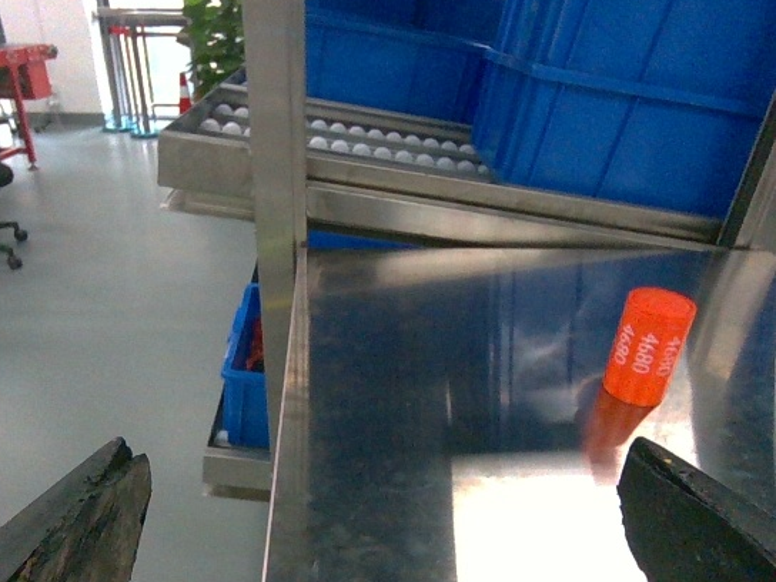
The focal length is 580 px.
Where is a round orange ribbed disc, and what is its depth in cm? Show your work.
Location: (656, 317)
Edge pixels: (629, 403), (667, 289)
Span in pixels = √((667 − 629)² + (403 − 289)²) = 120 px
Physical span ≈ 9.4 cm
Distance = focal length × physical span ÷ span in pixels = 580 × 9.4 ÷ 120 = 45.4 cm
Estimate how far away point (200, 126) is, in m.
0.927
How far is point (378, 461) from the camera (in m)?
0.397
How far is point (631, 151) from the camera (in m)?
0.789
